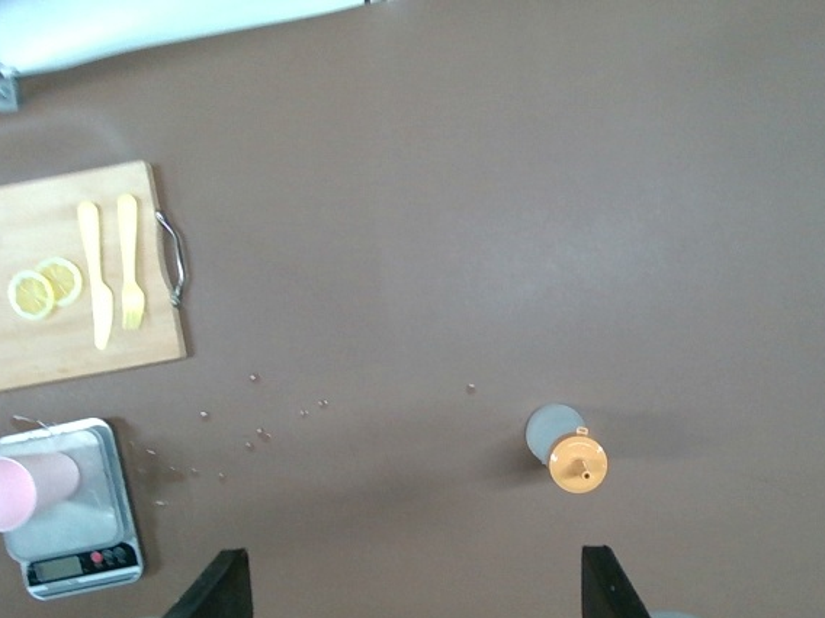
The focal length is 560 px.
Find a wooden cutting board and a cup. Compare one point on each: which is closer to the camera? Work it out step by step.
Wooden cutting board: at (34, 213), depth ≈ 66.4 cm
Cup: at (26, 485), depth ≈ 56.6 cm
Compare the depths: 56.6 < 66.4
Answer: cup
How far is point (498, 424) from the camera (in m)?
0.67
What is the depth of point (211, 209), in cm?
67.4
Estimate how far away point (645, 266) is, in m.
0.66
